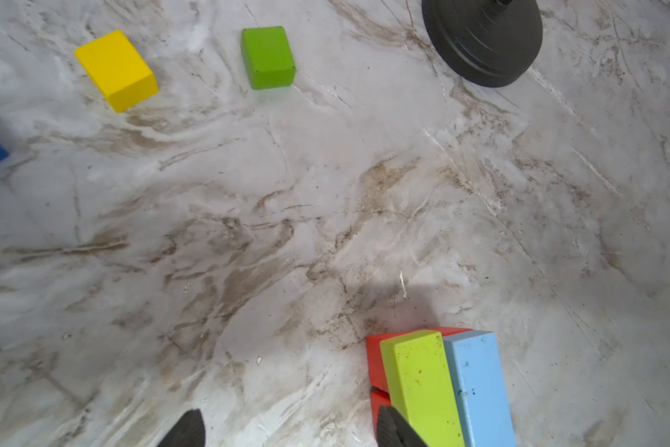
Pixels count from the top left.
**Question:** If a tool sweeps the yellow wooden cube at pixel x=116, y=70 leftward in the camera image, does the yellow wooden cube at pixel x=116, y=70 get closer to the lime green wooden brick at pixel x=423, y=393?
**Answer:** No.

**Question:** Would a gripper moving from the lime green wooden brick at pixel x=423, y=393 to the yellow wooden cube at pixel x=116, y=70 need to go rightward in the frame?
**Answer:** No.

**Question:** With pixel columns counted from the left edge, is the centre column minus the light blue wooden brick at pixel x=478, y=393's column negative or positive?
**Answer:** Negative.

